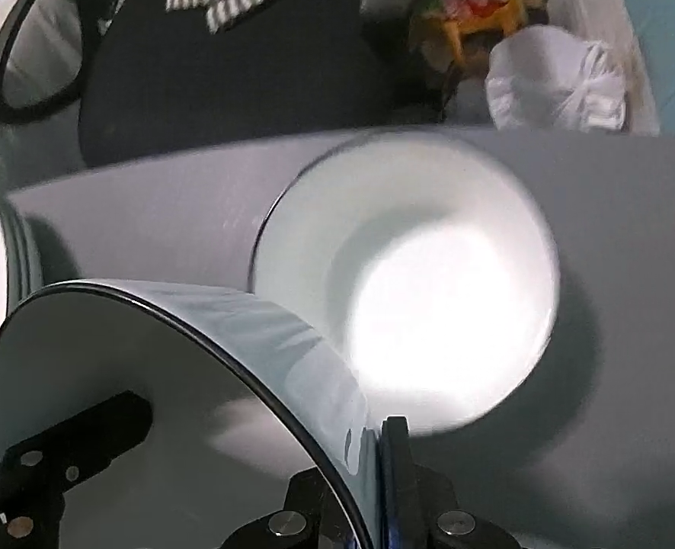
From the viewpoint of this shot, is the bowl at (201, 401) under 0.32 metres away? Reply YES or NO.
YES

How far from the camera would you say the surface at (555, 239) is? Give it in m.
0.204 metres

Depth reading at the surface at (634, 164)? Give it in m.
0.198 metres

